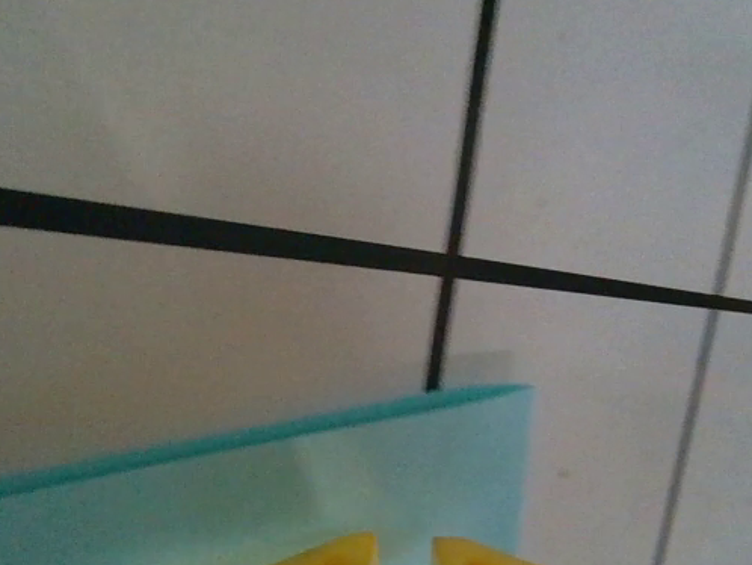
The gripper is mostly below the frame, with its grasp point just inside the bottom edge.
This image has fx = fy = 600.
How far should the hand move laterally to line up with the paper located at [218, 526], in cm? 2.7 centimetres left
